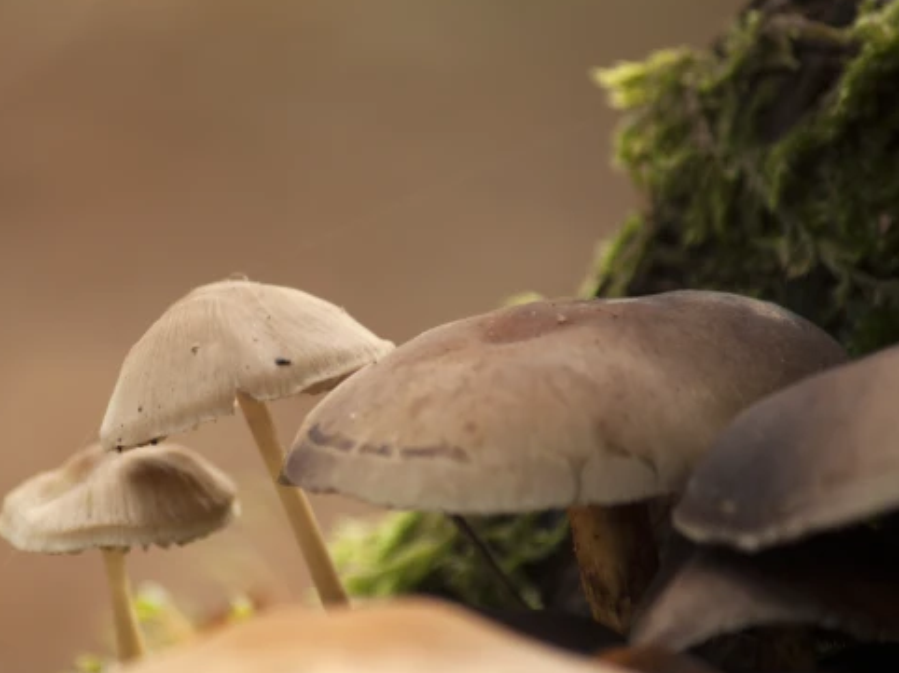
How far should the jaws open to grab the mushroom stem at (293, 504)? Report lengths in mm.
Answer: 2 millimetres.
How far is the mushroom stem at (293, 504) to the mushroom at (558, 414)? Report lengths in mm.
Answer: 41 millimetres.
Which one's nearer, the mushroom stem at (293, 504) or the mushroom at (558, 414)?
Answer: The mushroom.
